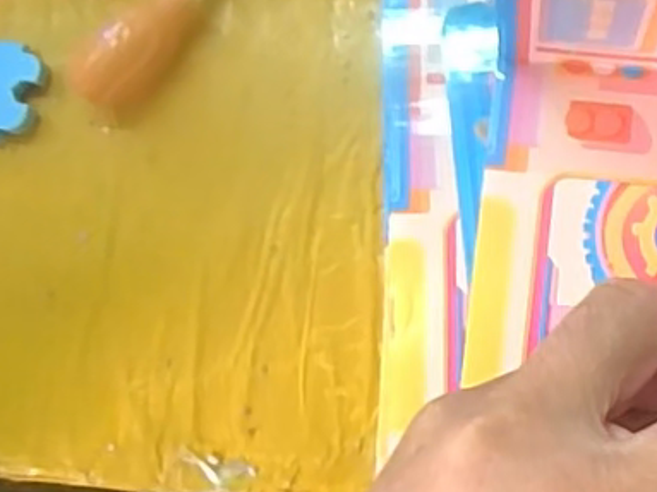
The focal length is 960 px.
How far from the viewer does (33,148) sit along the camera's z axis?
0.421 meters

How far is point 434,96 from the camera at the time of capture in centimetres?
35.3

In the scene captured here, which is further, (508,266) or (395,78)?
(395,78)

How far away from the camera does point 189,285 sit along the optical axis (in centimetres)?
40.0

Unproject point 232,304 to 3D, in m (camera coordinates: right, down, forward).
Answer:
(-0.037, 0.024, 0.396)

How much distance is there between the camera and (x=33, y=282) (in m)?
0.413

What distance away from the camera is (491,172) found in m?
0.311

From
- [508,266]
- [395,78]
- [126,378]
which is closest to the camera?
[508,266]

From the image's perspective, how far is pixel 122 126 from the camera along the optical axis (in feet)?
1.360

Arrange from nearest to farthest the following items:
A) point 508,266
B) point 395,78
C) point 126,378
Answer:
point 508,266, point 395,78, point 126,378

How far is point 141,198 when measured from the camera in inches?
16.30

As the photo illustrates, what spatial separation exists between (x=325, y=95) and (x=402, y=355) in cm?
11.8

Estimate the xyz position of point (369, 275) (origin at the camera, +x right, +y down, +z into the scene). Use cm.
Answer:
(1.7, 1.2, 38.3)

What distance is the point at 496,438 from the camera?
7.92 inches

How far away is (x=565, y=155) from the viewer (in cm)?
30.7

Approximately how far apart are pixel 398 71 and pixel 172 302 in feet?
0.430

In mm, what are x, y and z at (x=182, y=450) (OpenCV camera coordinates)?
(-56, 81, 390)

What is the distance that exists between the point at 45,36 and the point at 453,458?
0.297m

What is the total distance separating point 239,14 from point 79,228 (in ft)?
0.359

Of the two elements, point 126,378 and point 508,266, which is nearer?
point 508,266

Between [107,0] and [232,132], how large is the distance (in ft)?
0.251

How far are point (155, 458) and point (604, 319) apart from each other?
0.760 ft
